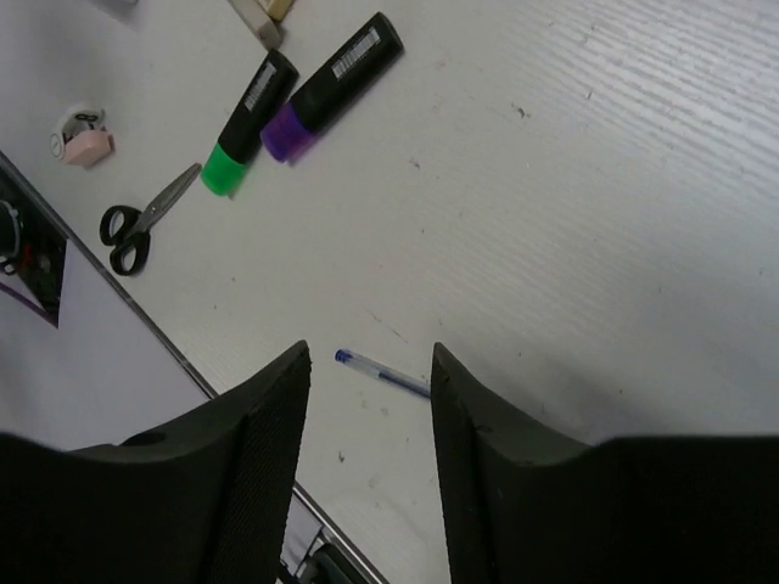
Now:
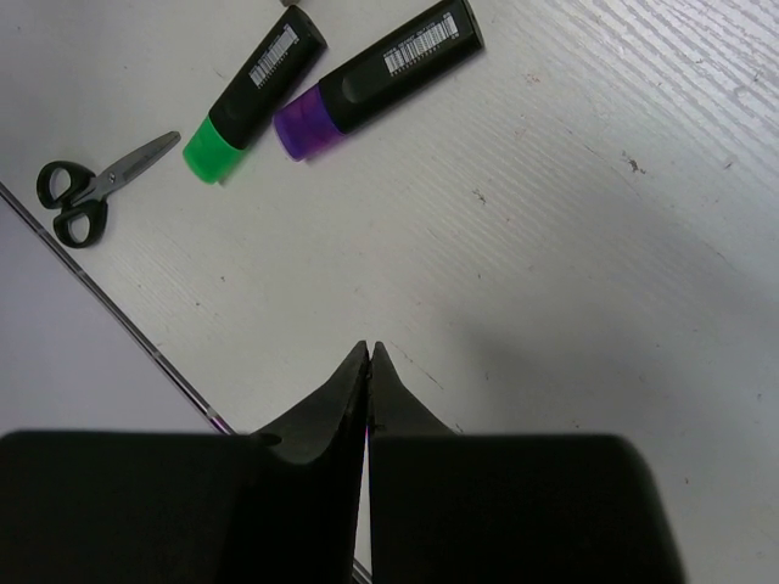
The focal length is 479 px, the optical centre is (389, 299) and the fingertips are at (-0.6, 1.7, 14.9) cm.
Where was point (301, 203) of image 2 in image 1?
[288, 200]
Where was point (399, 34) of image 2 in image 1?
[342, 50]
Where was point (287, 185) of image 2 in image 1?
[277, 187]
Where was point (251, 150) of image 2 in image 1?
[250, 166]
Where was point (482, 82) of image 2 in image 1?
[406, 75]
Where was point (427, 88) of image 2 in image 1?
[369, 89]
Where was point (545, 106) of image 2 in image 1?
[452, 83]
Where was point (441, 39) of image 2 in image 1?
[369, 46]
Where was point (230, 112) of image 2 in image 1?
[232, 133]
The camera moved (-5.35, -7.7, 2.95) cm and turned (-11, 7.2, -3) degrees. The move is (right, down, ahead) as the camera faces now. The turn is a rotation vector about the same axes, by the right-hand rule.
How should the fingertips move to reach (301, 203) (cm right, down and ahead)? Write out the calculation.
Same point in image 1: (288, 200)
Lens distortion: small
Corrected for the turn = (288, 200) rotated by (11, -7.2, 3) degrees = (223, 86)
Disparity in y = 86 - 203 = -117 px
Pixels from centre = 86 - 299 = -213 px
Depth = (focal length * move down - pixels from centre * move ahead) / disparity = (479 * (-7.7) - (-213) * 2.95) / (-117) = (-3688.3 - (-628.35)) / (-117) = -3059.95 / (-117) = 26.2 cm
Right of the camera = (x - centre x) * depth / focal length = (301 - 389) * 26.2 / 479 = -4.8 cm
Down from the camera = (y - centre y) * depth / focal length = (203 - 299) * 26.2 / 479 = -5.3 cm
Offset = (right, down, depth) - fingertips = (-4.8, -5.3, 26.2) - (-0.6, 1.7, 14.9) = (-4.2, -7.0, 11.3) cm
Between the fingers? no
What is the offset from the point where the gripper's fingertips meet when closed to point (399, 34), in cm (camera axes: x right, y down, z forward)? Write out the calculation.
Same point in image 1: (342, 50)
Lens distortion: small
Corrected for the turn = (342, 50) rotated by (11, -7.2, 3) degrees = (287, -93)
Disparity in y = -93 - 34 = -127 px
Pixels from centre = -93 - 299 = -392 px
Depth = (focal length * move down - pixels from centre * move ahead) / disparity = (479 * (-7.7) - (-392) * 2.95) / (-127) = (-3688.3 - (-1156.4)) / (-127) = -2531.9 / (-127) = 19.9 cm
Right of the camera = (x - centre x) * depth / focal length = (399 - 389) * 19.9 / 479 = 0.4 cm
Down from the camera = (y - centre y) * depth / focal length = (34 - 299) * 19.9 / 479 = -11.0 cm
Offset = (right, down, depth) - fingertips = (0.4, -11.0, 19.9) - (-0.6, 1.7, 14.9) = (1.0, -12.7, 5.0) cm
Between the fingers? no
